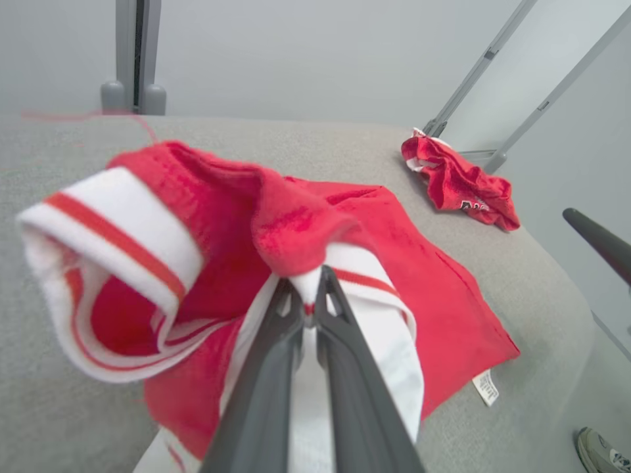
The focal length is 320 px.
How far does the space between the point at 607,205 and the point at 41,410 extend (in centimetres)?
119.7

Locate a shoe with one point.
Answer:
(604,454)

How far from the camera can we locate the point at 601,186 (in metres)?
0.879

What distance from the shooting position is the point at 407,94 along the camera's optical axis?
3.368 feet

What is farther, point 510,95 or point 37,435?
point 510,95

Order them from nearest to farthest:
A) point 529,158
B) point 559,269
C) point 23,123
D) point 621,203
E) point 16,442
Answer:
point 16,442 → point 23,123 → point 559,269 → point 621,203 → point 529,158

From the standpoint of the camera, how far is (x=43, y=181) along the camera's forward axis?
23.7 centimetres

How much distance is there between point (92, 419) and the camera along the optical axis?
153 mm

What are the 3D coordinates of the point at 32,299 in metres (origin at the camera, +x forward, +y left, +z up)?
(0.178, 0.164, -0.037)

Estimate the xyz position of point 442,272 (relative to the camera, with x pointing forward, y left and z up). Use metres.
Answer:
(0.334, -0.134, -0.038)

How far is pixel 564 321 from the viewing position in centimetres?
40.8

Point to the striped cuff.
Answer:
(112, 223)

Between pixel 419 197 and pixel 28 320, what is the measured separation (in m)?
0.425

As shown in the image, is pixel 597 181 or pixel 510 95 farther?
pixel 510 95

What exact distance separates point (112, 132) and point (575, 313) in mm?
614

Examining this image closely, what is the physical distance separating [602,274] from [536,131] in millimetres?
501

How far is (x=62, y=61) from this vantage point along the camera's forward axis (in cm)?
51.0

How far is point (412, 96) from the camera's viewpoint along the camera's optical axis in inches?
41.24

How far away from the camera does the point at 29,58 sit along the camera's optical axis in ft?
1.574
